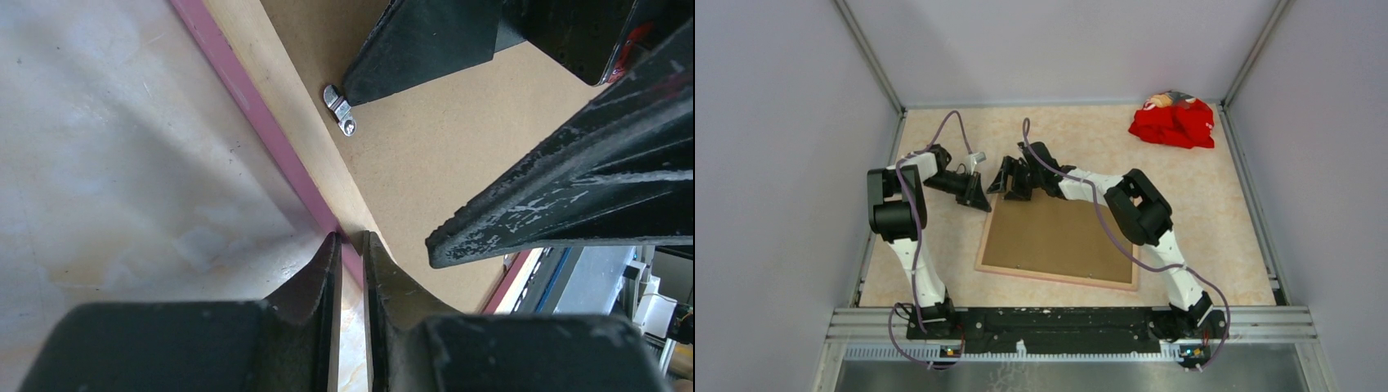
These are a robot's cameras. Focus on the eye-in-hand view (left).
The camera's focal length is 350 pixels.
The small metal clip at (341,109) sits 55 mm from the gripper's fingertips.
